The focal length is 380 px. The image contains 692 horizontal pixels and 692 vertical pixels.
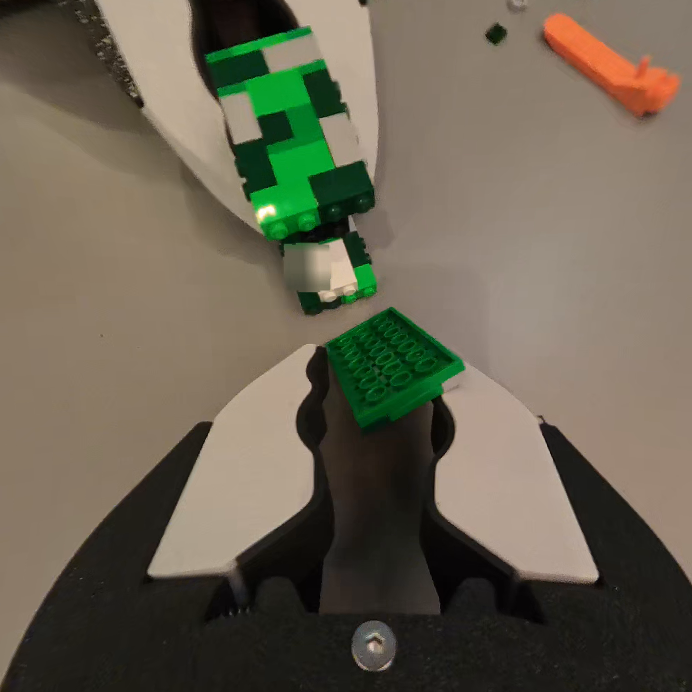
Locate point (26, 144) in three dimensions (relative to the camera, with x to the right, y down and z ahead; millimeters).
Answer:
(-144, -90, 200)

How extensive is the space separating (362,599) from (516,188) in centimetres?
18.7

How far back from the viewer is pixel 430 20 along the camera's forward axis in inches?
8.37

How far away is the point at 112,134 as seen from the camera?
0.655ft

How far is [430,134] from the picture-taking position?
0.628ft

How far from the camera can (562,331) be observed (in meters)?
0.16

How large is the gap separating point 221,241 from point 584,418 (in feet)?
0.56

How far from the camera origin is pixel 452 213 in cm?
17.8

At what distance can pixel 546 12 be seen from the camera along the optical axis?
211mm

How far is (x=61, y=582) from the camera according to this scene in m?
0.06

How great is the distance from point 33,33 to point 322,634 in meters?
0.30

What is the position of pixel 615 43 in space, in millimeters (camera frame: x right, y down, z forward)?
(141, -154, 202)

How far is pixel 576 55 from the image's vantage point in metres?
0.20

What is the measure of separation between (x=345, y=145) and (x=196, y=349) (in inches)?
3.91

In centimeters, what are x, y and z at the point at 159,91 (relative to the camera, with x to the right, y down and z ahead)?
(-6.0, -8.2, 14.1)

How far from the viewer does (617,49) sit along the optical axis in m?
0.20

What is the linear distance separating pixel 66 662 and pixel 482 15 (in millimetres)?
289
